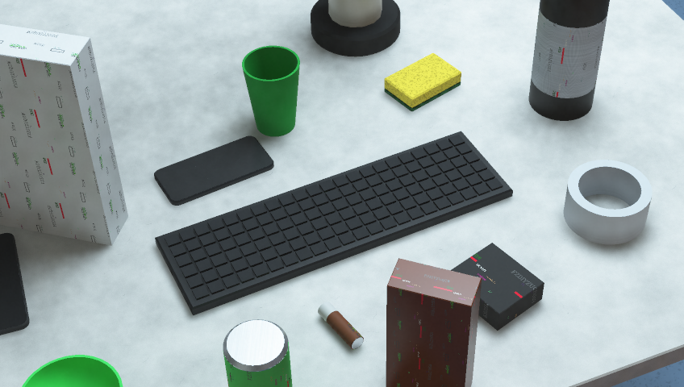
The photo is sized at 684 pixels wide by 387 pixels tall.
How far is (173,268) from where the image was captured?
1.377 meters

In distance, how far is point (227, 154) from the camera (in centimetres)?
153.0

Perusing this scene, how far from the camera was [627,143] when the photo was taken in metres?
1.540

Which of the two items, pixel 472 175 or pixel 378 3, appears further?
pixel 378 3

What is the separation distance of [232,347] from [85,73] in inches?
13.99

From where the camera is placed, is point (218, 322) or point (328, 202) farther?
point (328, 202)

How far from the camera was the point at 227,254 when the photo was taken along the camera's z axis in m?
1.387

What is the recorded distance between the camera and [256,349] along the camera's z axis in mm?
1149

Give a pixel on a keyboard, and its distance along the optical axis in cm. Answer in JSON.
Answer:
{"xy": [328, 221], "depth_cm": 142.4}

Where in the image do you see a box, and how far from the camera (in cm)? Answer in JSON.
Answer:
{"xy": [431, 326], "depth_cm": 115.7}

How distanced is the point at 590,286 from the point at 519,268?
9.2cm

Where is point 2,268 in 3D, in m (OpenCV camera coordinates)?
(-0.410, 0.090, 1.391)

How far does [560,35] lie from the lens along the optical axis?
4.863 feet

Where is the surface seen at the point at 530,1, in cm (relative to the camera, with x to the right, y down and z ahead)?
(29.1, -29.7, 178.2)

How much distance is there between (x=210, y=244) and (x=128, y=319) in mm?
138

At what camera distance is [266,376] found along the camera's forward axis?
1145 millimetres

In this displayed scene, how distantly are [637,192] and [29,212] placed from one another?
29.56 inches

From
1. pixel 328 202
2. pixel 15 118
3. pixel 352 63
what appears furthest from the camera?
pixel 352 63

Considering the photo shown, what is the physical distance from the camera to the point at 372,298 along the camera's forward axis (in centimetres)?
135.4
